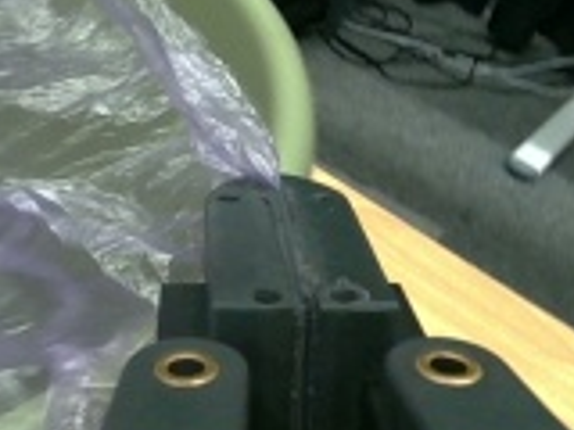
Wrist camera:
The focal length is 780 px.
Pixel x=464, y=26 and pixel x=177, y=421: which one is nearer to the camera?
pixel x=177, y=421

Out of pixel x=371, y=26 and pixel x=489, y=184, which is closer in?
pixel x=489, y=184

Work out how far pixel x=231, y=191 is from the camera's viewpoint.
0.4 feet

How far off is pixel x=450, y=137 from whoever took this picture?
5.5 feet

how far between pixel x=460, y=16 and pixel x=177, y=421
7.0 feet

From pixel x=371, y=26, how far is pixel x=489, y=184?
1.8 feet

